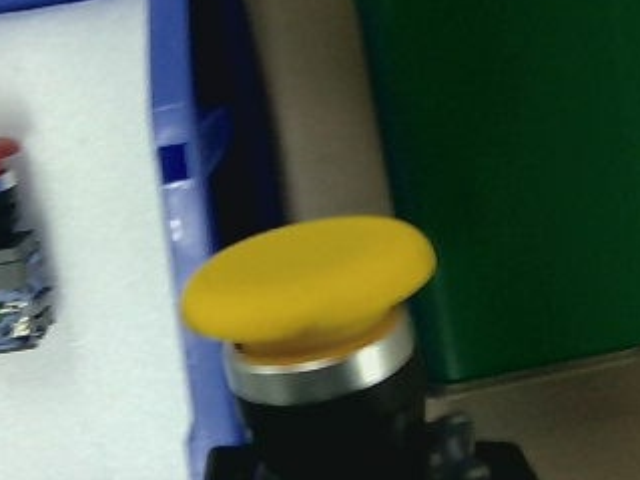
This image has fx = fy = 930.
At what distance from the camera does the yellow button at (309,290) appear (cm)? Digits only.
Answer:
15.0
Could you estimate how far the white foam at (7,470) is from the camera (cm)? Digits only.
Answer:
39.3
